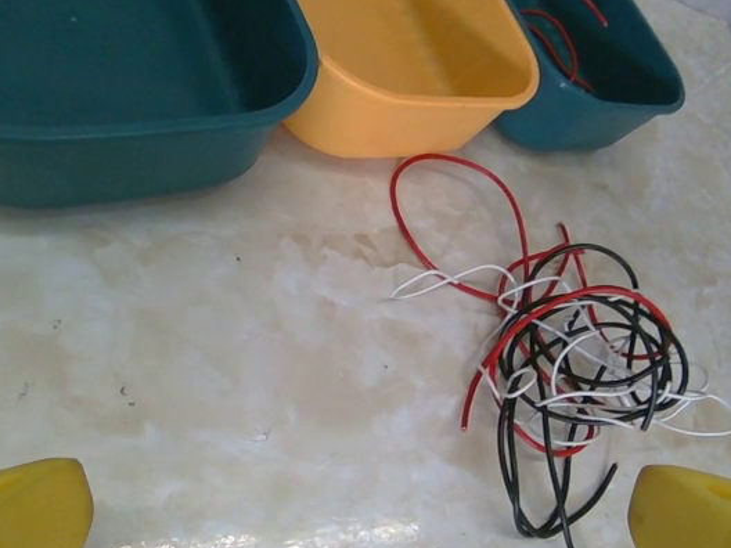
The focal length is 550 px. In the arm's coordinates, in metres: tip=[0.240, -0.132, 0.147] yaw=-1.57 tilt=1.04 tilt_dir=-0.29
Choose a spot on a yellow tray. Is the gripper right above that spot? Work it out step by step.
Yellow tray: at (425, 51)
Where the gripper would land: (194, 545)
Offset right in the image ≈ 0.108 m
Offset up in the image ≈ 0.321 m
Image right, in the arm's axes = (cos(yaw), sin(yaw)) = (cos(-1.57), sin(-1.57)) = (0.001, -1.000)
Image up, in the arm's axes = (-sin(yaw), cos(yaw)) = (1.000, 0.001)
Move = offset right × image right + offset up × image up = 0.108 × (0.001, -1.000) + 0.321 × (1.000, 0.001) = (0.321, -0.108) m
New position = tip + move = (0.240, -0.132) + (0.321, -0.108) = (0.561, -0.240) m
Length of the move = √(0.321² + (-0.108)²) = 0.339 m
Lined up (within 0.02 m)? 0.339 ≥ 0.02, so no
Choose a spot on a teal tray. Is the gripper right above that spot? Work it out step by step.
Teal tray: at (90, 78)
Where the gripper would land: (194, 545)
Offset right in the image ≈ -0.083 m
Offset up in the image ≈ 0.200 m
Image right, in the arm's axes = (cos(yaw), sin(yaw)) = (cos(-1.57), sin(-1.57)) = (0.001, -1.000)
Image up, in the arm's axes = (-sin(yaw), cos(yaw)) = (1.000, 0.001)
Move = offset right × image right + offset up × image up = -0.083 × (0.001, -1.000) + 0.200 × (1.000, 0.001) = (0.200, 0.083) m
New position = tip + move = (0.240, -0.132) + (0.200, 0.083) = (0.440, -0.049) m
Length of the move = √(0.200² + 0.083²) = 0.217 m
Lined up (within 0.02 m)? 0.217 ≥ 0.02, so no
